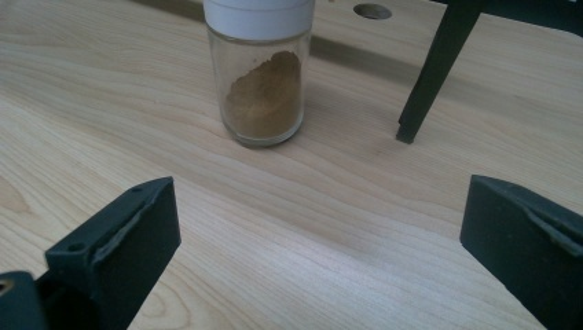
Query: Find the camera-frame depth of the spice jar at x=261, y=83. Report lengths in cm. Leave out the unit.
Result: 17.0
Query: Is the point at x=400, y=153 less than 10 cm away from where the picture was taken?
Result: no
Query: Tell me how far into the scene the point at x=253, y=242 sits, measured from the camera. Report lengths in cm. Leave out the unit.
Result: 16.5
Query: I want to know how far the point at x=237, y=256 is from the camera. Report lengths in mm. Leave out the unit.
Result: 159
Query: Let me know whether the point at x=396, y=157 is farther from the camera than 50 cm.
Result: no
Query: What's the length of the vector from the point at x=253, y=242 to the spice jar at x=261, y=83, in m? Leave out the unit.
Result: 0.090
